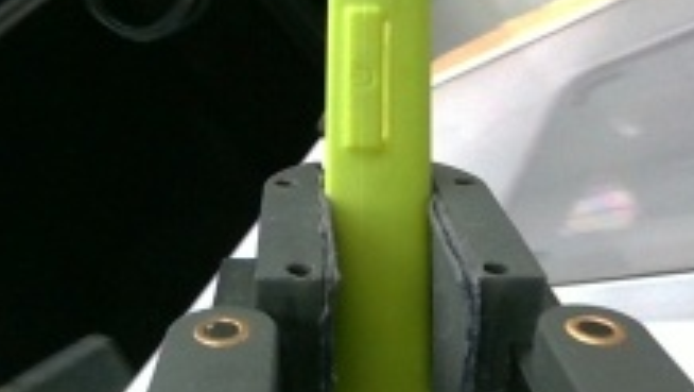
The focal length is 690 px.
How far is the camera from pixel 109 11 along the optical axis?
1431 millimetres

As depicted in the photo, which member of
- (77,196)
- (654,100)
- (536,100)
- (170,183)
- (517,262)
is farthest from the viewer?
(170,183)

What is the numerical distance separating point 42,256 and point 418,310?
1300 mm

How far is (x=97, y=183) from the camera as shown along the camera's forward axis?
4.406ft

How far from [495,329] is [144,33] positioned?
58.56 inches

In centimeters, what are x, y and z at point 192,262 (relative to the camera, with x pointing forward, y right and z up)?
(144.0, -32.5, -14.0)

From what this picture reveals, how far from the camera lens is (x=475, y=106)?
0.463m

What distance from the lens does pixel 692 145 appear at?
0.914ft

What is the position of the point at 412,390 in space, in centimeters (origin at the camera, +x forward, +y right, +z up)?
(9.5, 0.9, -2.6)

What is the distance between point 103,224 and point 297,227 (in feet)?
4.385

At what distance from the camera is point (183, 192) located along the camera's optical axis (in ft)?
4.769

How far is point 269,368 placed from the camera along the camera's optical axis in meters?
0.066

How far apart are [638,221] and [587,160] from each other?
6.3 cm

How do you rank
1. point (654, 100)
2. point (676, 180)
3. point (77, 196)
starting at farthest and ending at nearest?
point (77, 196) > point (654, 100) > point (676, 180)

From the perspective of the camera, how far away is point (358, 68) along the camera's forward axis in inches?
3.72

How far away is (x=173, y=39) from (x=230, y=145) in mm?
261

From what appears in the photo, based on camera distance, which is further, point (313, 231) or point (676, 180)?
point (676, 180)

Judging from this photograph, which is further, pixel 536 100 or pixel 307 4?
pixel 307 4

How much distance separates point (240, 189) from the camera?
1537 mm

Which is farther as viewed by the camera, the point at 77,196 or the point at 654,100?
the point at 77,196

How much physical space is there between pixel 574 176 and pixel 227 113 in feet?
4.219

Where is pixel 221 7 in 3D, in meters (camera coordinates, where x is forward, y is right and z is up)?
(1.538, -0.285, 0.424)

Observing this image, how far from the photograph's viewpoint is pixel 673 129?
296 millimetres
